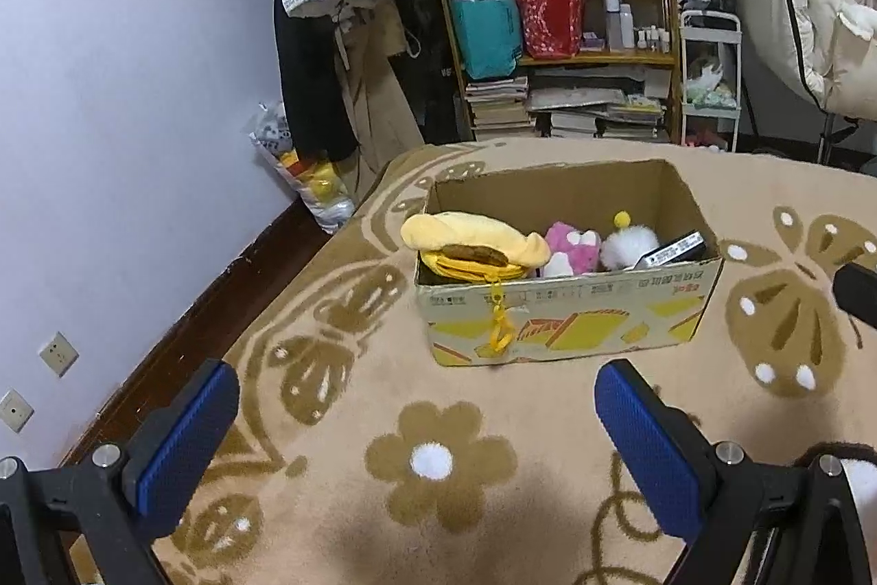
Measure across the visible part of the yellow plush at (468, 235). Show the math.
Actual span ~ 11.6 cm
Endpoints: (403, 225), (549, 249)
Span in pixels = sqrt((549 - 403)**2 + (249 - 225)**2) = 148 px
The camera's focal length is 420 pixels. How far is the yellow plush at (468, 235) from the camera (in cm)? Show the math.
Depth = focal length * actual span / span in pixels = 420 * 11.6 / 148 = 32.9 cm
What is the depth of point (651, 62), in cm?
102.5
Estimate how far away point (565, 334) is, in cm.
32.9
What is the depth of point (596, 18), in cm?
115.5
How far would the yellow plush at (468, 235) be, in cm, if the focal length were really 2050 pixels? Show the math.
Depth = focal length * actual span / span in pixels = 2050 * 11.6 / 148 = 160.7 cm
